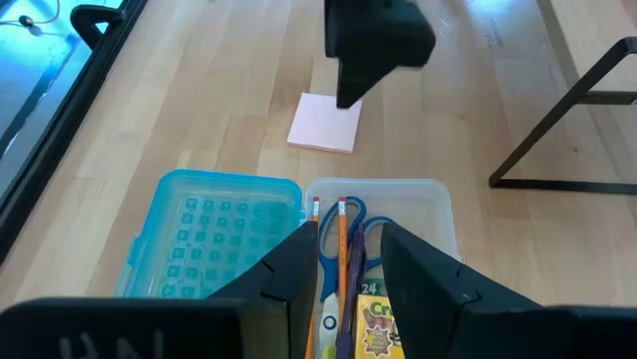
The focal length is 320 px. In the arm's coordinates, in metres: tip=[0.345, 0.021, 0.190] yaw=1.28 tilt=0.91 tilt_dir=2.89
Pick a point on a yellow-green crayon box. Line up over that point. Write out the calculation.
Yellow-green crayon box: pixel (379, 344)
Spot straight below the gripper: (346, 321)
Gap right in the picture ≈ 0.024 m
Gap up in the picture ≈ -0.017 m
Picture right, in the arm's axes = (cos(yaw), sin(yaw)) = (cos(1.28), sin(1.28)) = (0.287, 0.958)
Picture up, in the arm's axes = (-sin(yaw), cos(yaw)) = (-0.958, 0.287)
Move = gap right * picture right + gap up * picture up = 0.024 * (0.287, 0.958) + (-0.017) * (-0.958, 0.287) = (0.023, 0.018) m
New position = tip + move = (0.345, 0.021) + (0.023, 0.018) = (0.368, 0.039) m
Length of the move = sqrt(0.023^2 + 0.018^2) = 0.029 m
Already lined up (within 0.02 m)? 0.029 >= 0.02, so no
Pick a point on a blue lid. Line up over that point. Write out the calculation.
Blue lid: pixel (222, 214)
Spot straight below the gripper: (346, 321)
Gap right in the picture ≈ -0.119 m
Gap up in the picture ≈ 0.102 m
Picture right, in the arm's axes = (cos(yaw), sin(yaw)) = (cos(1.28), sin(1.28)) = (0.287, 0.958)
Picture up, in the arm's axes = (-sin(yaw), cos(yaw)) = (-0.958, 0.287)
Move = gap right * picture right + gap up * picture up = -0.119 * (0.287, 0.958) + 0.102 * (-0.958, 0.287) = (-0.132, -0.085) m
New position = tip + move = (0.345, 0.021) + (-0.132, -0.085) = (0.213, -0.064) m
Length of the move = sqrt((-0.132)^2 + (-0.085)^2) = 0.157 m
Already lined up (within 0.02 m)? 0.157 >= 0.02, so no
